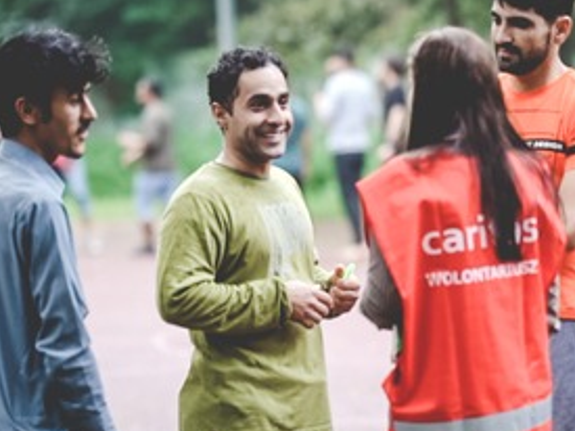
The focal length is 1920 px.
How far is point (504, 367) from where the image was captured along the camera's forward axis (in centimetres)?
442

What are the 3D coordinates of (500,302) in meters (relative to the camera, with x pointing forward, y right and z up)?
(4.42, 0.49, -0.20)

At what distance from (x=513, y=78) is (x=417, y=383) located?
3.98ft

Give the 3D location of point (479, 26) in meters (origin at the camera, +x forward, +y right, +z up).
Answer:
(35.40, 3.54, 3.49)

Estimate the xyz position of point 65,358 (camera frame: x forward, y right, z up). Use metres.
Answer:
(4.48, -0.51, -0.33)

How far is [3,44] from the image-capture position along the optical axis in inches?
183

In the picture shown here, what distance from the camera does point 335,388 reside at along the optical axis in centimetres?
1167

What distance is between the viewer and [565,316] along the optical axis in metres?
5.17

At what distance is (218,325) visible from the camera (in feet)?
16.5

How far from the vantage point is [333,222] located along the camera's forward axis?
26.0 m

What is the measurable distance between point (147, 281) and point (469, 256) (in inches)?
579

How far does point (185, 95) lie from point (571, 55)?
78.4 ft

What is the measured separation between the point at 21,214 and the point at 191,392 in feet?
2.96

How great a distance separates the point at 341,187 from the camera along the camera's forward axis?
21.7 meters

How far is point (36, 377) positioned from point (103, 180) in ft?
120

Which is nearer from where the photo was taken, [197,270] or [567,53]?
[197,270]

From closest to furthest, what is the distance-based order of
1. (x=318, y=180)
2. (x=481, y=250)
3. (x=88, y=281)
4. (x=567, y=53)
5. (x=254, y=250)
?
(x=481, y=250) < (x=254, y=250) < (x=88, y=281) < (x=567, y=53) < (x=318, y=180)

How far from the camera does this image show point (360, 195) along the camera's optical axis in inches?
173

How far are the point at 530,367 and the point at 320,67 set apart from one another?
126ft

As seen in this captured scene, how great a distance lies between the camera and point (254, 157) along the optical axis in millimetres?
5242

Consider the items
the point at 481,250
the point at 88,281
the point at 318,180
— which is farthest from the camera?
the point at 318,180

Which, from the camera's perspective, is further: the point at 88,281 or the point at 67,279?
the point at 88,281

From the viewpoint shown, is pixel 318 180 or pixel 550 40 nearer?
pixel 550 40
